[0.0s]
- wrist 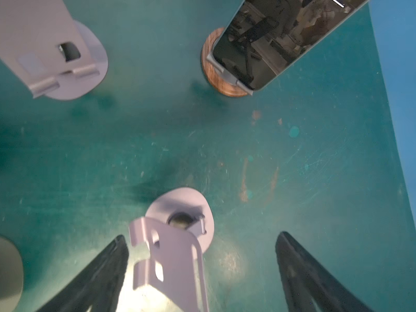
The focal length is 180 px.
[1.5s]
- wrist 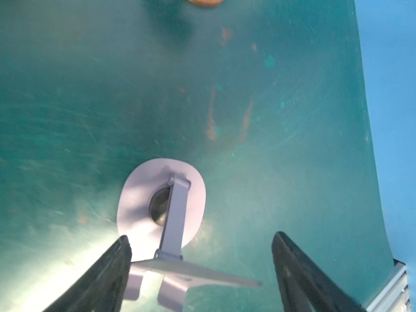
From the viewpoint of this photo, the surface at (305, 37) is 25.1 cm away.
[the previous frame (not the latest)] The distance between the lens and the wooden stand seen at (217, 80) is 22.5 cm.
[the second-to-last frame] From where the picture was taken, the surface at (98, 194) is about 18.7 cm away.
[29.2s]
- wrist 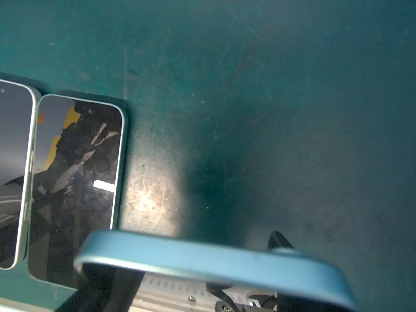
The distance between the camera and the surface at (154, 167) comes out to 14.2 cm.
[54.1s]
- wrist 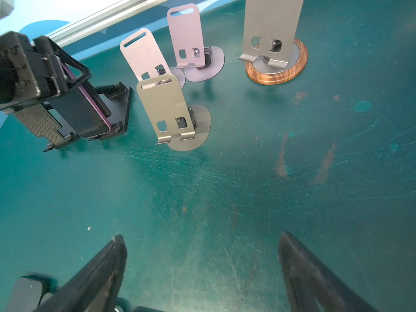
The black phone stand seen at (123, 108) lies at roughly 34.7 cm from the camera.
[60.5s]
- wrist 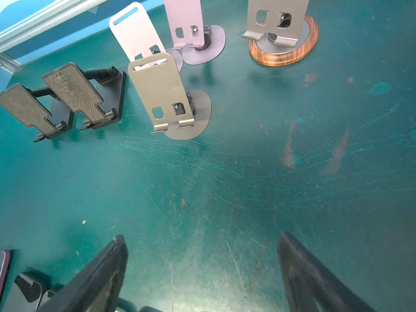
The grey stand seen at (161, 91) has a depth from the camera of 19.8 cm.
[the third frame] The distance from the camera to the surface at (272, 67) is 13.2 cm.
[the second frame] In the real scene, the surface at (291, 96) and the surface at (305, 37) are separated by 9.1 cm, point to point.
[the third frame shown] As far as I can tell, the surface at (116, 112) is 12.7 cm from the camera.
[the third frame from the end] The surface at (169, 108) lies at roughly 13.6 cm from the camera.
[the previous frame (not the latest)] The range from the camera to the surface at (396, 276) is 16.6 cm.
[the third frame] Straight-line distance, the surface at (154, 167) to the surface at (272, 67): 11.8 cm.
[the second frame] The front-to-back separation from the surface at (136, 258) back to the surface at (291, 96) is 8.3 cm.
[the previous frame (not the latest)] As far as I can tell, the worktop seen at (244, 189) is 22.8 cm from the camera.
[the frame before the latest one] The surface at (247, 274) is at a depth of 19.7 cm.
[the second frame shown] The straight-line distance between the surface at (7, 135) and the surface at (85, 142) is 4.7 cm.
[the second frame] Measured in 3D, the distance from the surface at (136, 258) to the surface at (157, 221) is 3.4 cm.
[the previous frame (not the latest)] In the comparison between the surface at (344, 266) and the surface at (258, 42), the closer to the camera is the surface at (344, 266).
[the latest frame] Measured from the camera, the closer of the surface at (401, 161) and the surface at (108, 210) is the surface at (401, 161).
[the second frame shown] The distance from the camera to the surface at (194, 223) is 18.1 cm.
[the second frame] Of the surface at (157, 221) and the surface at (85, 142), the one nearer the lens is the surface at (85, 142).
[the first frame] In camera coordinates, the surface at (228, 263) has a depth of 23.5 cm.
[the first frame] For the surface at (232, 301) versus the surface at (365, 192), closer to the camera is the surface at (232, 301).
